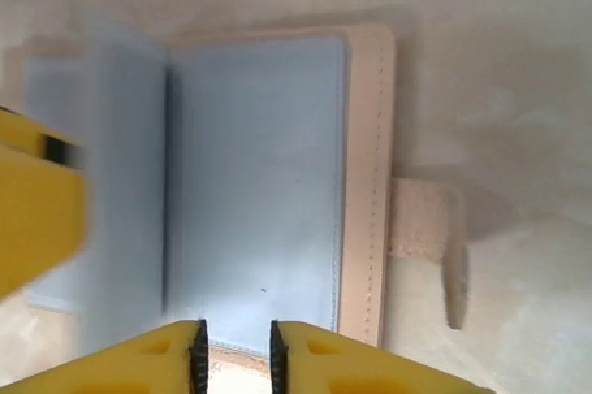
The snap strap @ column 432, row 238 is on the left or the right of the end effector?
right
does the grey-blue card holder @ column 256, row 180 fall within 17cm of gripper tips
yep
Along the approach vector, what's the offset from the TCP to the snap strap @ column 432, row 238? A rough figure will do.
5cm
